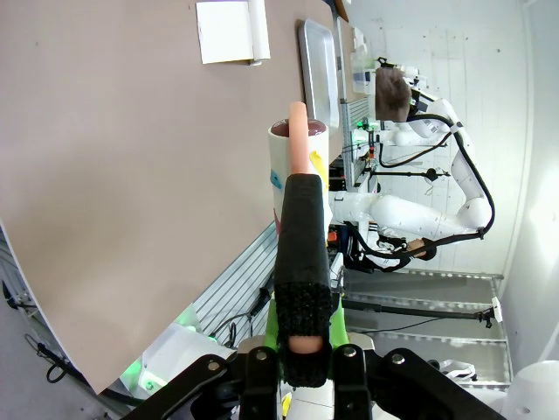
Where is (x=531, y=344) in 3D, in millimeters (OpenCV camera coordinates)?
(2642, 1362, 2372)

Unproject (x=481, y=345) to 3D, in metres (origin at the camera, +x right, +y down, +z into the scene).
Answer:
(2.292, 1.483, 2.884)

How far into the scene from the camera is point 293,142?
0.588 ft

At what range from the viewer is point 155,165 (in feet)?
1.236

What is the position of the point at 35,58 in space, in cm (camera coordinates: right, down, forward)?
(-22.8, -14.5, 20.4)

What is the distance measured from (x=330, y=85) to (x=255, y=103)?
0.542 m

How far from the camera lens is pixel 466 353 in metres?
2.850

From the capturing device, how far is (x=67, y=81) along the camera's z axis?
244 mm

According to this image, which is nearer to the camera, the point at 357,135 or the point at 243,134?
the point at 243,134

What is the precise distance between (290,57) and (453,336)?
351.7 cm

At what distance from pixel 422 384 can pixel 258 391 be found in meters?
0.051

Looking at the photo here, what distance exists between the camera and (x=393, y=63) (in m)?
3.311

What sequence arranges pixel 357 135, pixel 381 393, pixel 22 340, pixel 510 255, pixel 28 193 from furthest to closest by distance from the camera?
pixel 510 255
pixel 357 135
pixel 22 340
pixel 28 193
pixel 381 393

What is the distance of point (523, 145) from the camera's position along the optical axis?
2.967 m

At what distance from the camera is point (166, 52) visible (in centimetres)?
36.4

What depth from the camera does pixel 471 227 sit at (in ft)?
3.078

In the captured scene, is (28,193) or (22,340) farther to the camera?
(22,340)

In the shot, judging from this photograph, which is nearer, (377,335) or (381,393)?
(381,393)

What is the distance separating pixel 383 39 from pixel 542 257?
10.010 ft

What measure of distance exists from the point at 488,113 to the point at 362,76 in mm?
2066

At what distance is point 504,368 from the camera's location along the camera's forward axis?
2579 millimetres

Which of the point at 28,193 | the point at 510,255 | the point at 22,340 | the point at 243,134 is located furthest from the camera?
the point at 510,255

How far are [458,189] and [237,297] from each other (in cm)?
365.5
